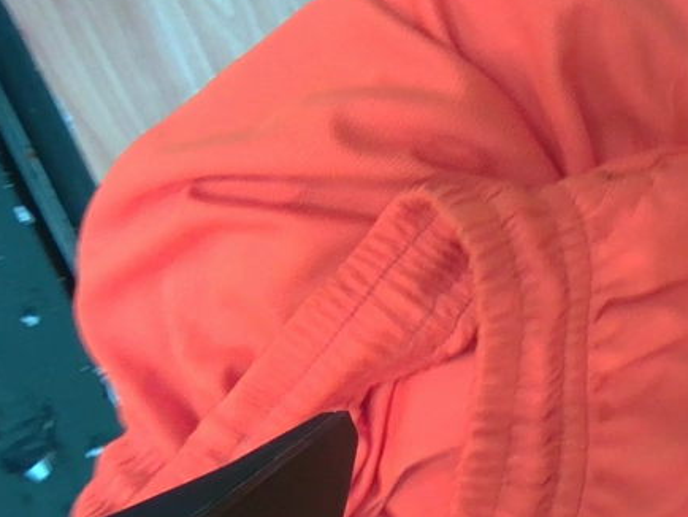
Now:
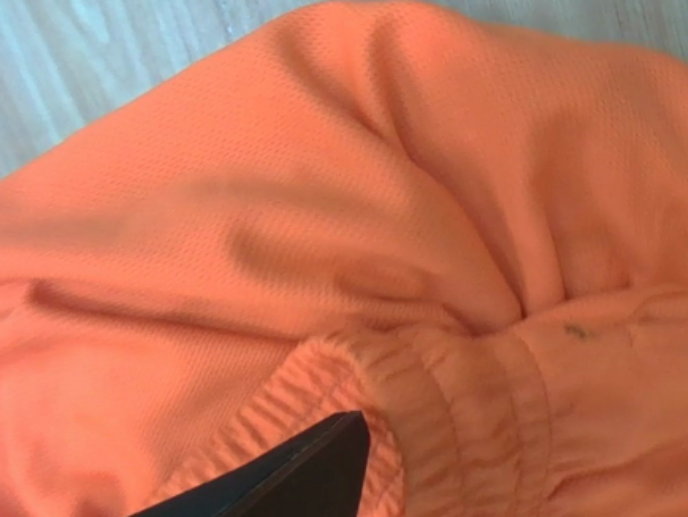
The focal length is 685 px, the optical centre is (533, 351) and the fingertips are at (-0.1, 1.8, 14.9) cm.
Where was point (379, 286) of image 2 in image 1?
[448, 161]
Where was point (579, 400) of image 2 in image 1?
[611, 228]
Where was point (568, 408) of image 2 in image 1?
[603, 236]
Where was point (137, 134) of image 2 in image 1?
[259, 69]
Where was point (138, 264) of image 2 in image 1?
[268, 157]
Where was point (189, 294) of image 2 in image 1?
[306, 175]
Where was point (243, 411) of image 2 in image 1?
[347, 261]
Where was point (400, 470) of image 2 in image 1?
[472, 292]
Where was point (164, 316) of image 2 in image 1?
[288, 201]
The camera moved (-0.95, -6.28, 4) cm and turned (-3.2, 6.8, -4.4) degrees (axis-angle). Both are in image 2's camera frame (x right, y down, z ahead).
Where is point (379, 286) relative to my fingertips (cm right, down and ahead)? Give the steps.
In image 1: (448, 161)
Lens distortion: small
Corrected for the turn = (448, 161) rotated by (3.2, -6.8, 4.4) degrees = (379, 105)
Shift in y = 105 − 286 = -181 px
Pixels from centre = 105 − 351 = -246 px
Depth = (focal length × move down − pixels from centre × move ahead) ÷ shift = (685 × (-6.28) − (-246) × 4) ÷ (-181) = (-4301.8 − (-984)) ÷ (-181) = -3317.8 ÷ (-181) = 18.3 cm
Right of the camera = (x − centre x) × depth ÷ focal length = (379 − 533) × 18.3 ÷ 685 = -4.1 cm
Down from the camera = (y − centre y) × depth ÷ focal length = (286 − 351) × 18.3 ÷ 685 = -1.7 cm
From the fingertips = (right, down, depth) − fingertips = (-4.1, -1.7, 18.3) − (-0.1, 1.8, 14.9) = (-4.0, -3.5, 3.4) cm
Between the fingers? no
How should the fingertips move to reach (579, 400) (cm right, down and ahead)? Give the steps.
In image 1: (611, 228)
Lens distortion: small
Corrected for the turn = (611, 228) rotated by (3.2, -6.8, 4.4) degrees = (541, 192)
Shift in y = 192 − 400 = -208 px
Pixels from centre = 192 − 351 = -159 px
Depth = (focal length × move down − pixels from centre × move ahead) ÷ shift = (685 × (-6.28) − (-159) × 4) ÷ (-208) = (-4301.8 − (-636)) ÷ (-208) = -3665.8 ÷ (-208) = 17.6 cm
Right of the camera = (x − centre x) × depth ÷ focal length = (579 − 533) × 17.6 ÷ 685 = 1.2 cm
Down from the camera = (y − centre y) × depth ÷ focal length = (400 − 351) × 17.6 ÷ 685 = 1.3 cm
From the fingertips = (right, down, depth) − fingertips = (1.2, 1.3, 17.6) − (-0.1, 1.8, 14.9) = (1.3, -0.5, 2.7) cm
Between the fingers? no
